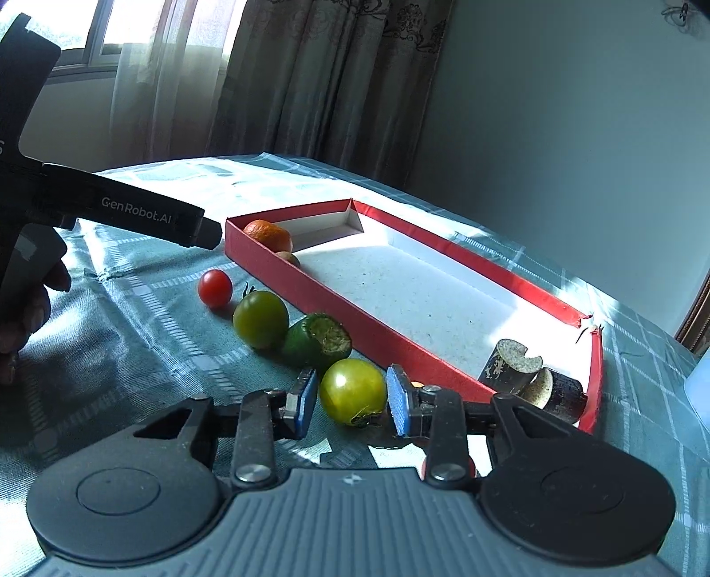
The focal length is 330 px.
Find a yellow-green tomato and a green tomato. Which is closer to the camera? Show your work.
Yellow-green tomato: pixel (353, 392), depth ~ 13.0 cm
Green tomato: pixel (261, 318), depth ~ 18.6 cm
Comparison: 13.0 < 18.6
Answer: yellow-green tomato
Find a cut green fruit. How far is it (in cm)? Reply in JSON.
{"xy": [318, 340], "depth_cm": 17.6}
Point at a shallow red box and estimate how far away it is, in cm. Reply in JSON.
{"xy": [337, 306], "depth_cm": 21.0}
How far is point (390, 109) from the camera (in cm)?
114.8
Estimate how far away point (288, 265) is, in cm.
22.7
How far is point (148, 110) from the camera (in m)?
0.695
